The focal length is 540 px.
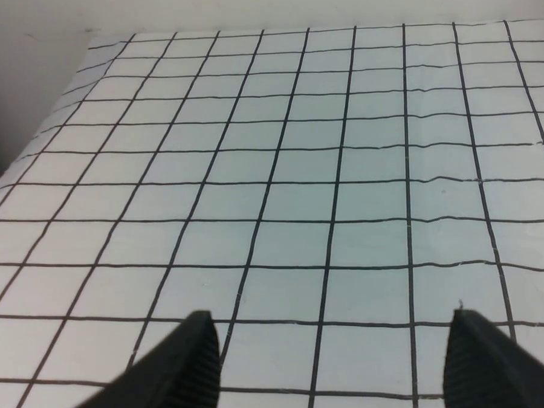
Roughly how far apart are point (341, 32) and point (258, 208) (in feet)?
0.87

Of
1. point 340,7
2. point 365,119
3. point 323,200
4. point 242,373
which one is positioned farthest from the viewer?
point 340,7

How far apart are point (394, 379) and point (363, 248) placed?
8.9cm

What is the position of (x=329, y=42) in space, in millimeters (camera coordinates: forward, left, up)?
(533, -56, 158)

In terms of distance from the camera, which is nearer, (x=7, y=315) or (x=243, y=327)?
(x=243, y=327)

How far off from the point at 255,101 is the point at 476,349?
0.40 m

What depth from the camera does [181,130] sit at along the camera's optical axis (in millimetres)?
449

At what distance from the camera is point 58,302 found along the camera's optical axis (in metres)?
0.32

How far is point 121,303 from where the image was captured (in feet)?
1.03

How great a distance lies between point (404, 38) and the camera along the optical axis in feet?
1.70

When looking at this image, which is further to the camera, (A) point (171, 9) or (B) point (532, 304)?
(A) point (171, 9)

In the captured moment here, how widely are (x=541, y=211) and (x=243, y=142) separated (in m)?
0.22

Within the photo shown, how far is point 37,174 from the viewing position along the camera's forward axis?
42.3 centimetres

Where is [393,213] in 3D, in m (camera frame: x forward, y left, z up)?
(0.340, -0.077, -0.006)

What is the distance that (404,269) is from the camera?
0.30 meters

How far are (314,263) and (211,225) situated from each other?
0.252ft

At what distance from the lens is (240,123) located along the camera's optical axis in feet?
1.46

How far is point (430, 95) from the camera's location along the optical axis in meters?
0.44

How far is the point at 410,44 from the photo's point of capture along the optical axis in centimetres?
50.8

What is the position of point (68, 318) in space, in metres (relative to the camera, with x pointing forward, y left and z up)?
(0.312, 0.112, -0.063)

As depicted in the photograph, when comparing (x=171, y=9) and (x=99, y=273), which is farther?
(x=171, y=9)

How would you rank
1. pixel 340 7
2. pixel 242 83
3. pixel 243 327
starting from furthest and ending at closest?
pixel 340 7 > pixel 242 83 > pixel 243 327

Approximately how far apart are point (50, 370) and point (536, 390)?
264 mm
